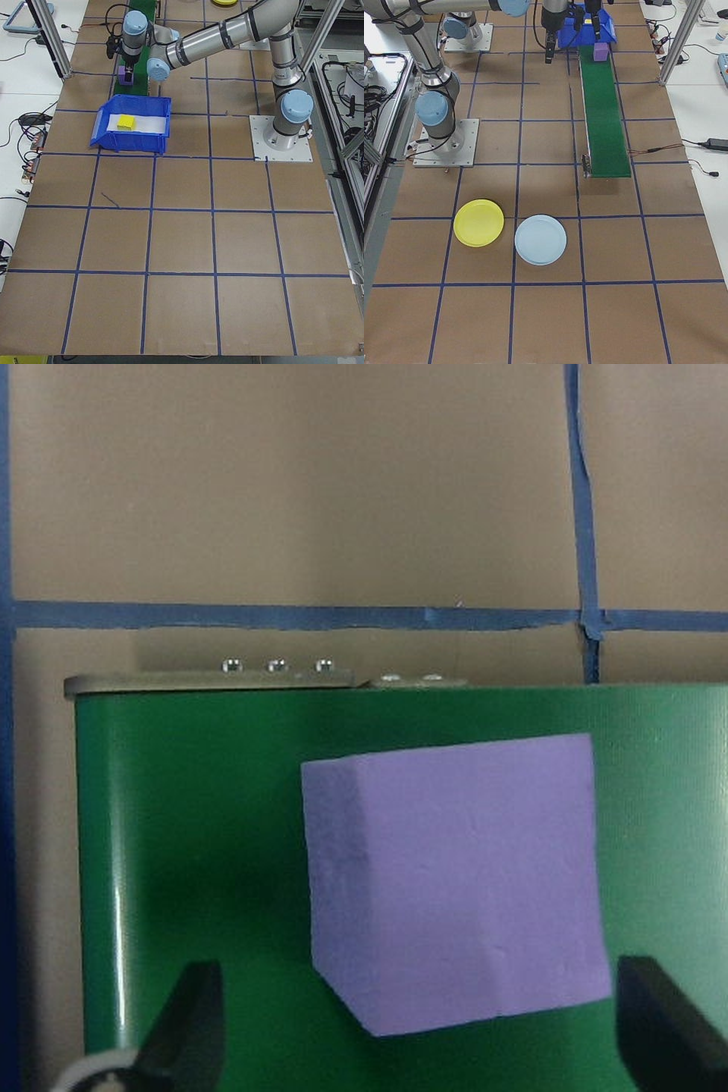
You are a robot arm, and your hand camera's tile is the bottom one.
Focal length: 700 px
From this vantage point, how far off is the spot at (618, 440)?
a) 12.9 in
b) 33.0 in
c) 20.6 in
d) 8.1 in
a
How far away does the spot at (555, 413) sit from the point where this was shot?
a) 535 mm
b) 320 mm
b
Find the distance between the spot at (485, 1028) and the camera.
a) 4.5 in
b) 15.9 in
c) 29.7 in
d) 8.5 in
d
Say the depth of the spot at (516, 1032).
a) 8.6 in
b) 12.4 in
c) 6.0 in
a
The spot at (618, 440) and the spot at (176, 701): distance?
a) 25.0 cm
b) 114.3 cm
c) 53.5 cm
a
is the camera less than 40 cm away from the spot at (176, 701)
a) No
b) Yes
b
